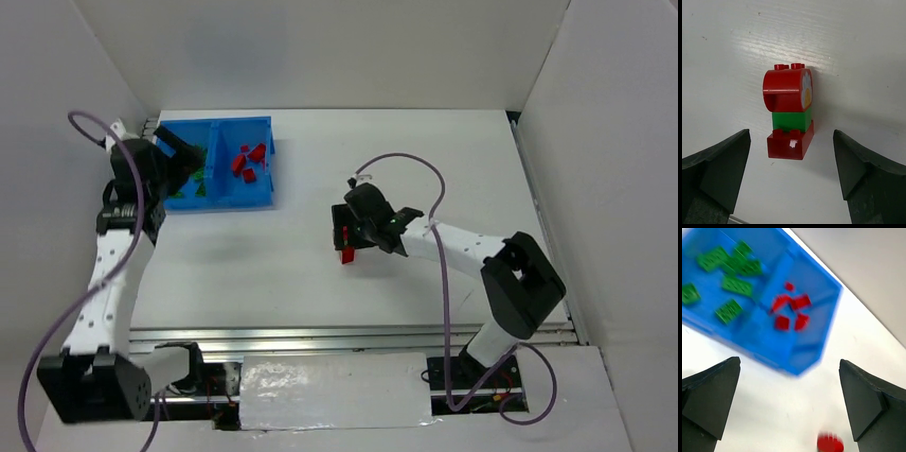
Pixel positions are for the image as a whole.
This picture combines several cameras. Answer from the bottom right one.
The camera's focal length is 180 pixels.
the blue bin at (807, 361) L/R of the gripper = Right
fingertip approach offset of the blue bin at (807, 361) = 13cm
